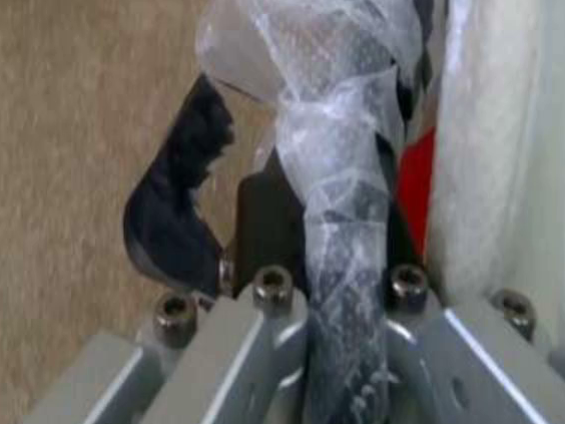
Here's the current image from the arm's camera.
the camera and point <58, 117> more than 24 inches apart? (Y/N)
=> N
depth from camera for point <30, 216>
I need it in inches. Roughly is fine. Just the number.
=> 15
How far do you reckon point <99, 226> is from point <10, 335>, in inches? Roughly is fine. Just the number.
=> 4
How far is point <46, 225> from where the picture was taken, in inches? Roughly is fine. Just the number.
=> 15
